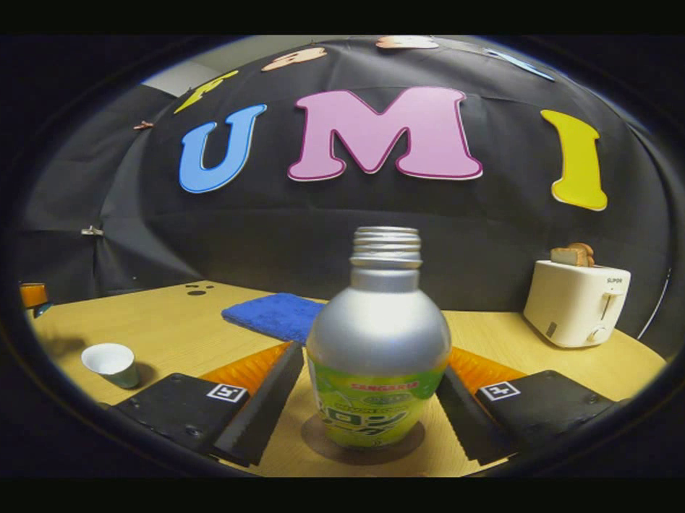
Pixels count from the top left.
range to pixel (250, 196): 50 cm.
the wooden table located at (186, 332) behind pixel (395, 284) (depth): 21 cm.
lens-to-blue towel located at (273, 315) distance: 37 cm.
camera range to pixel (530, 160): 30 cm.
